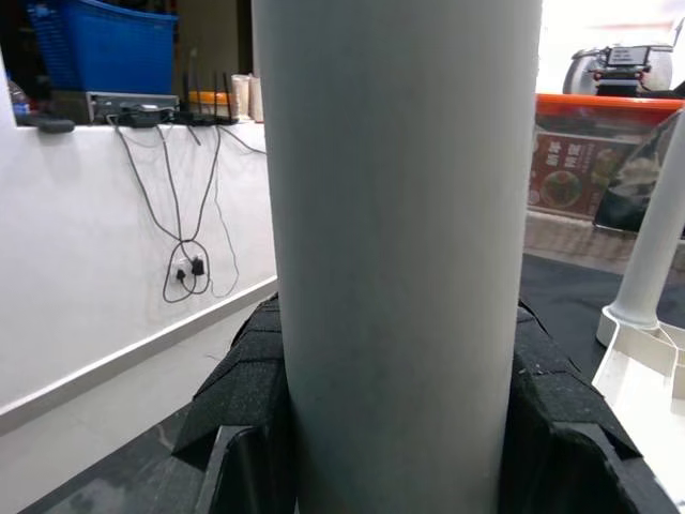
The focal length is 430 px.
whether the spot at [345, 498] is farther from the viewer than the spot at [567, 201]
No.
Tell me which of the spot at [110, 136] and the spot at [620, 75] sits nearer to the lens.
Measured from the camera, the closer of the spot at [110, 136] and the spot at [620, 75] is the spot at [620, 75].
Let me know the depth of the spot at [178, 254]. (Unit: cm)
From the lens, the spot at [178, 254] is about 149.4 cm away.
What is the true 3D distance from the spot at [567, 201] to the spot at [110, 136]? (Unit: cm)
Straight-line distance, the spot at [567, 201] to the spot at [110, 136]: 120.8 cm.
what's the gap in depth from the spot at [459, 210] to the spot at [154, 222]
(Unit: cm)
The distance from the camera to the spot at [154, 222] minus the distance to the spot at [459, 210] comes out to 132.3 cm.
How far is the spot at [178, 254] located from the spot at [154, 222]? (Unit: cm)
Going straight from the spot at [178, 254] to the spot at [154, 222] covers 15.9 cm.
